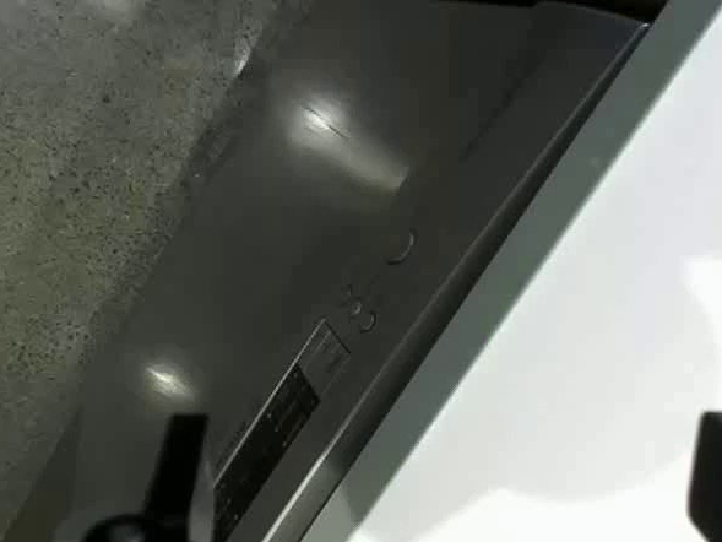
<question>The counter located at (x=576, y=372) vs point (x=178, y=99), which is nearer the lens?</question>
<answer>That's the counter located at (x=576, y=372).</answer>
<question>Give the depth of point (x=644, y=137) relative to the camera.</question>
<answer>Its depth is about 15.2 in.</answer>
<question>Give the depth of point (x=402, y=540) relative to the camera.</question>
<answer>Maybe 16.9 in.</answer>
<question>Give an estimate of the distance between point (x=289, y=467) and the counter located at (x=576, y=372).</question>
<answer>Best guess: 6.2 in.</answer>
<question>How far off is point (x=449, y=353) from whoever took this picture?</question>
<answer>It's 16.7 in away.</answer>
